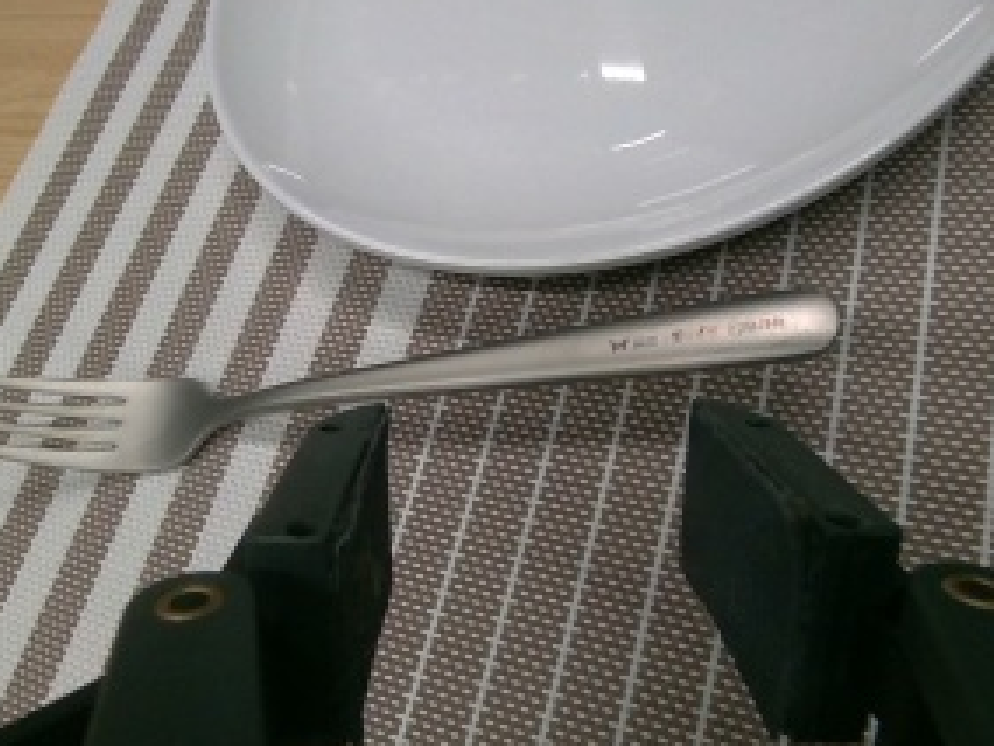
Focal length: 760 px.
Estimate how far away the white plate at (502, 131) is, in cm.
16.4
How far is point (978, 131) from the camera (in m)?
0.151
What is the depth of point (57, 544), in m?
0.178
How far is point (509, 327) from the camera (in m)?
0.165
